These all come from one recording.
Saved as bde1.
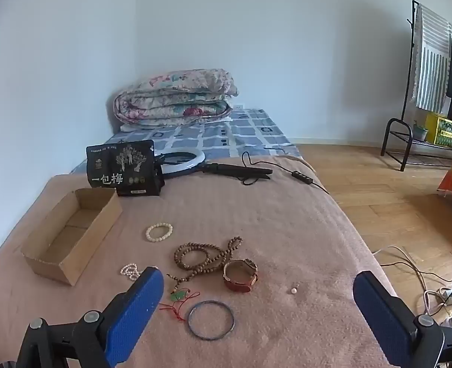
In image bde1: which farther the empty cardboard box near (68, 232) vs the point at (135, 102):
the point at (135, 102)
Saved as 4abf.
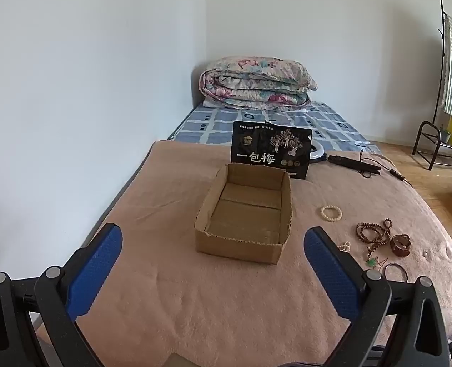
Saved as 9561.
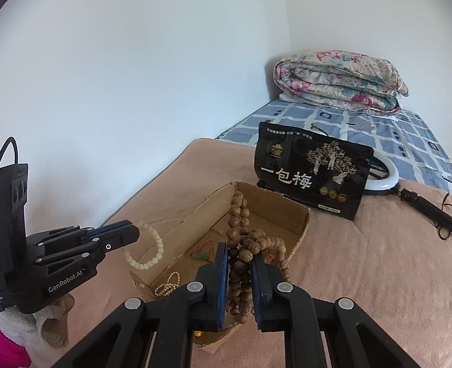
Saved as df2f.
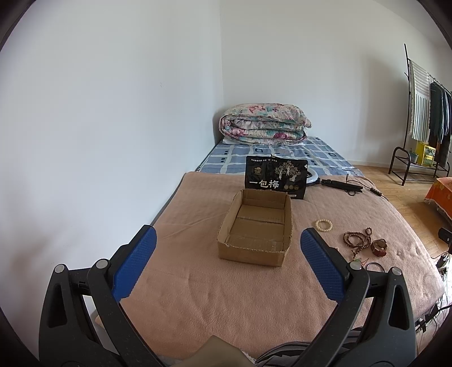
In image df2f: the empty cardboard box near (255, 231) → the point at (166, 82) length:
0.613 m
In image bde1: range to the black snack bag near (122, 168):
0.602 m
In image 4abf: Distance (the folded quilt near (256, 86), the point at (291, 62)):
0.281 m
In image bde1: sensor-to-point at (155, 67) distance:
1.572 m
